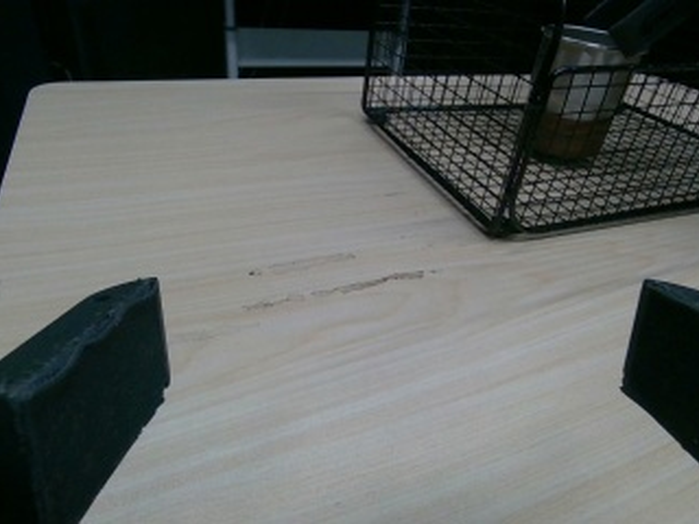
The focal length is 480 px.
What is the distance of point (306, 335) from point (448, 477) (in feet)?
0.272

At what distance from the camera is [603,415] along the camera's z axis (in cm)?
18.7

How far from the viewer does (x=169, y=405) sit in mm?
176

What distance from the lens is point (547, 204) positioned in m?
0.322

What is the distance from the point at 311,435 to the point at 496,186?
237 millimetres

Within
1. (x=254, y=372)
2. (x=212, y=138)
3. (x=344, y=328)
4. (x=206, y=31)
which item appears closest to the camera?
(x=254, y=372)

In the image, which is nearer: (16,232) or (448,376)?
(448,376)

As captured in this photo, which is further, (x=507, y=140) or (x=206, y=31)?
(x=206, y=31)

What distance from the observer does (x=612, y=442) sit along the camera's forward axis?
178 millimetres

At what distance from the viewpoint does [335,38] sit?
76.29 inches

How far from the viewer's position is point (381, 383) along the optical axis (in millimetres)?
192

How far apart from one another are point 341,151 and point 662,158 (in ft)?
0.926

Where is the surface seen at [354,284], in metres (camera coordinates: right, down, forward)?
(0.003, 0.012, 0.241)

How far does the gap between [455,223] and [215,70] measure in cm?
190.9

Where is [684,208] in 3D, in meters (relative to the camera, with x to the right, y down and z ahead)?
(0.240, -0.038, 0.334)

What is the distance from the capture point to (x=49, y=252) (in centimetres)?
24.3

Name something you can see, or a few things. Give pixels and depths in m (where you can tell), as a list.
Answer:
- faint dark scuff (339, 289): 0.237 m
- basket (501, 164)
- cup (577, 92)

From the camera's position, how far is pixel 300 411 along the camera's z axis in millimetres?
179
